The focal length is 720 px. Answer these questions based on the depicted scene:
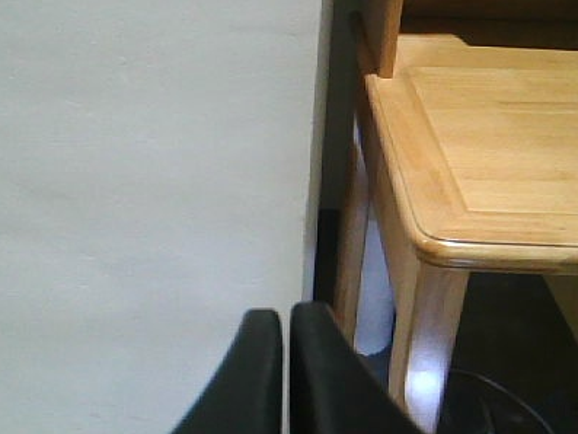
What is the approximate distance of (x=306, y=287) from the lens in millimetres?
905

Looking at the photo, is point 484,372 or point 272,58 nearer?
point 272,58

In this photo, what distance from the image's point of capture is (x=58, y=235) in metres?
0.847

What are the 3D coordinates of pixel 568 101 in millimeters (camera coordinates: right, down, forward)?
(278, -115, 719)

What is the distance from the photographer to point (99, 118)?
30.08 inches

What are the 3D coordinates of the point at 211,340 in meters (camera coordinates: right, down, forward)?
(-0.099, 0.159, 0.943)

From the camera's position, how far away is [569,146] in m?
0.585

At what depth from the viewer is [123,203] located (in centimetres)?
82.4

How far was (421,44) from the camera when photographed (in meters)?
0.838

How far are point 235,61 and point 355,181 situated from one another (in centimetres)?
28.3

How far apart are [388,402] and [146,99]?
0.704m

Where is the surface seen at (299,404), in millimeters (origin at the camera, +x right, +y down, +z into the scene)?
(1, 26, 102)

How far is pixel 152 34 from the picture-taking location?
0.713 meters

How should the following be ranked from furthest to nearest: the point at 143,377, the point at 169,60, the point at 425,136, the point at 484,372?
the point at 484,372 → the point at 143,377 → the point at 169,60 → the point at 425,136

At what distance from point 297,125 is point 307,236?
0.486 feet

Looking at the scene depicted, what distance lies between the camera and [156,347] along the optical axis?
94.7 centimetres

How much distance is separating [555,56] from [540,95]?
0.396ft

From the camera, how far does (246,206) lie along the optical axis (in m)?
0.829

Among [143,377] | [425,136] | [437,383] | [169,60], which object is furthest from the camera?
[143,377]

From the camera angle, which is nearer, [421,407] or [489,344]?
[421,407]

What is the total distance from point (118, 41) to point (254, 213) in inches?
9.71

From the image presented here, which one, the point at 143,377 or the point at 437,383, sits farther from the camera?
the point at 143,377

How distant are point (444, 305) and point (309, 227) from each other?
339 mm
